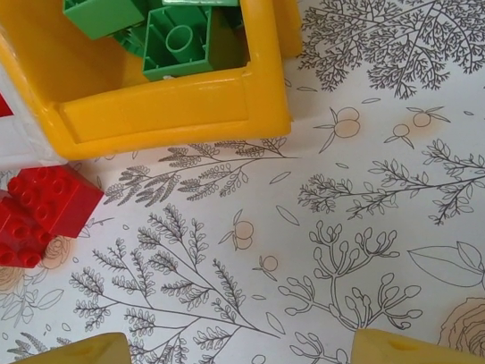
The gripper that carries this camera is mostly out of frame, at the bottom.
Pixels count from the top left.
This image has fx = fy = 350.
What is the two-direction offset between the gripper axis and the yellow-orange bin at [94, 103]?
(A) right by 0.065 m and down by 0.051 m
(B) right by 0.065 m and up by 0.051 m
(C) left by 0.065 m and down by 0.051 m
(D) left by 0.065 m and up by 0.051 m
(D) left by 0.065 m and up by 0.051 m
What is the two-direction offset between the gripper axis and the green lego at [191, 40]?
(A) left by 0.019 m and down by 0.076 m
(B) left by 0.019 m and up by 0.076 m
(B) left by 0.019 m and up by 0.076 m
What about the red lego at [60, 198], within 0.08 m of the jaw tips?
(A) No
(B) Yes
(A) No
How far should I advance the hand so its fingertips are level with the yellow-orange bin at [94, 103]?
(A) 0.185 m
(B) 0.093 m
(B) 0.093 m
